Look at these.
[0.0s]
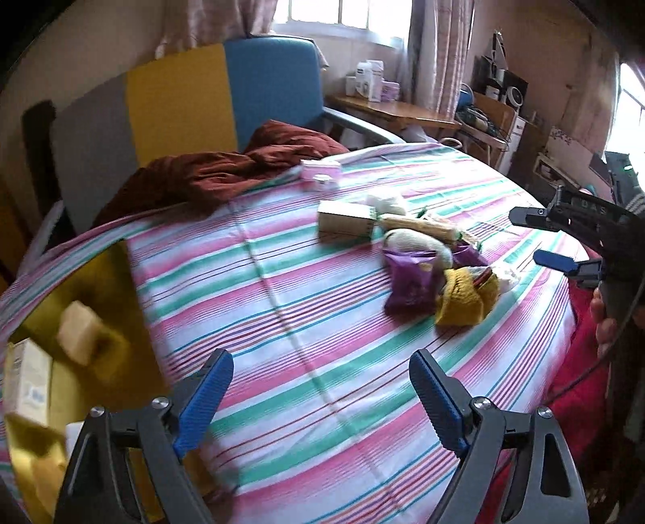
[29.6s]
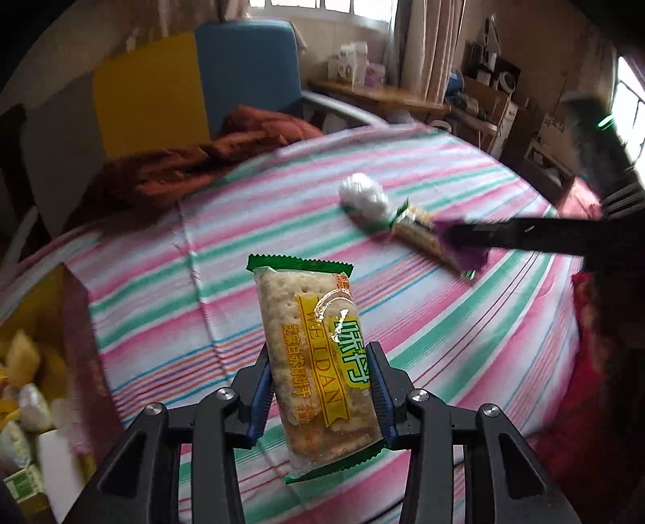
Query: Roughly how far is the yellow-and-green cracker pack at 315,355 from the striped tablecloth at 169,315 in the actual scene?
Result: about 16.0 centimeters
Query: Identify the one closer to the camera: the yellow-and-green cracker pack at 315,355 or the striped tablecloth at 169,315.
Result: the yellow-and-green cracker pack
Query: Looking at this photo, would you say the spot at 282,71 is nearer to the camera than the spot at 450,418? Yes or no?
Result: no
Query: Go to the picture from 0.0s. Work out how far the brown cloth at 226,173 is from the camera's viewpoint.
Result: about 34.3 centimeters
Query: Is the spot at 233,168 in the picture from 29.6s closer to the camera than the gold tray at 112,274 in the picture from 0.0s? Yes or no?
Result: no
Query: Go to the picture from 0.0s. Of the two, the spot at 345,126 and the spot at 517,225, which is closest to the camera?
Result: the spot at 517,225
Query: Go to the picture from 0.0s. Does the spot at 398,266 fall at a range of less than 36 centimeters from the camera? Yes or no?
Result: yes
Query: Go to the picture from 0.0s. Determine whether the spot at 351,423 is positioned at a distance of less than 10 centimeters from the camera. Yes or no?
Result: no
